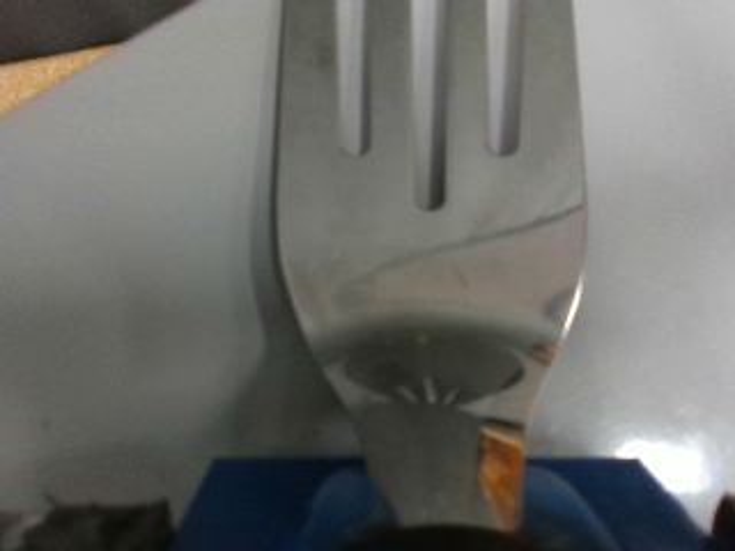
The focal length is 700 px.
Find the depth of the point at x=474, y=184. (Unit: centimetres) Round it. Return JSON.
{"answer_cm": 10}
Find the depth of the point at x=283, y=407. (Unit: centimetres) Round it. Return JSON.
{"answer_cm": 9}
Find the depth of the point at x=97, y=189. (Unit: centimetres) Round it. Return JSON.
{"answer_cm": 10}
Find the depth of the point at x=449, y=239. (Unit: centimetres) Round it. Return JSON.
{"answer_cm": 10}
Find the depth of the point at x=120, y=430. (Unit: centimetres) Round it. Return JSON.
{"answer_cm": 9}
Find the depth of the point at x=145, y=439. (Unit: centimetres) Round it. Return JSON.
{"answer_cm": 9}
